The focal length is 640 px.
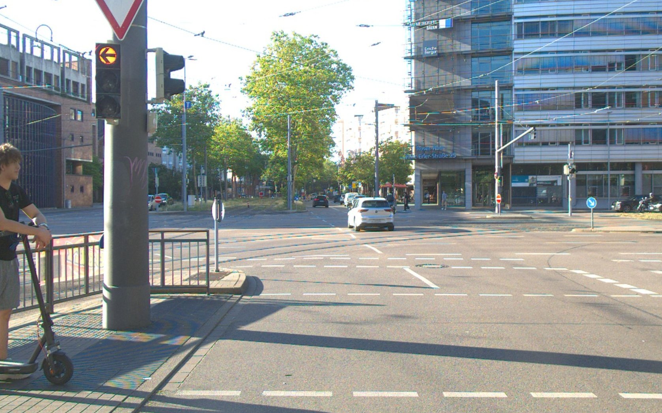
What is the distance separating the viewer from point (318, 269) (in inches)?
529

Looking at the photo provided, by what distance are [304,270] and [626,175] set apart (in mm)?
54692

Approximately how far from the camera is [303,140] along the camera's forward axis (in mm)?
78195

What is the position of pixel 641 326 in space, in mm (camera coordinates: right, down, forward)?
(3791, 1405, 7675)

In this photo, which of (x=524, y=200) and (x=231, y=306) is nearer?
(x=231, y=306)

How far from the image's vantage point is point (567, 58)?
193 feet

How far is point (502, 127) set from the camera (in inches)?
2490

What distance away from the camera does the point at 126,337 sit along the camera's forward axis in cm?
706

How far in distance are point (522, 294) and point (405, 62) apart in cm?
5561

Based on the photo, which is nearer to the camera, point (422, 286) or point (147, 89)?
point (147, 89)

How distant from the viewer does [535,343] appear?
675 centimetres

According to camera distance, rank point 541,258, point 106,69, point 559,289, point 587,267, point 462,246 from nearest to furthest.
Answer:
1. point 106,69
2. point 559,289
3. point 587,267
4. point 541,258
5. point 462,246

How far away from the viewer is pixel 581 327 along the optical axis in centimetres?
753

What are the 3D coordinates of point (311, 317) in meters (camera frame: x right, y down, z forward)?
(-0.24, 1.35, 8.16)

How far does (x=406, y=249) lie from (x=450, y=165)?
46.3 metres

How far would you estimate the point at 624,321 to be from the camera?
314 inches

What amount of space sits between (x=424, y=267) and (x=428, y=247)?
5092mm

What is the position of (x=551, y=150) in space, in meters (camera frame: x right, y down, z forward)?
(20.73, -5.03, 59.18)

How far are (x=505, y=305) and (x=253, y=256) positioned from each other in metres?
9.09

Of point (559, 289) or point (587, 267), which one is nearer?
point (559, 289)

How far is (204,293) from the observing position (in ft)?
33.3

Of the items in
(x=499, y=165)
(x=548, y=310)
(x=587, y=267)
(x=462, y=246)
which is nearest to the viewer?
(x=548, y=310)

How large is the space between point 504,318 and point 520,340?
1219mm
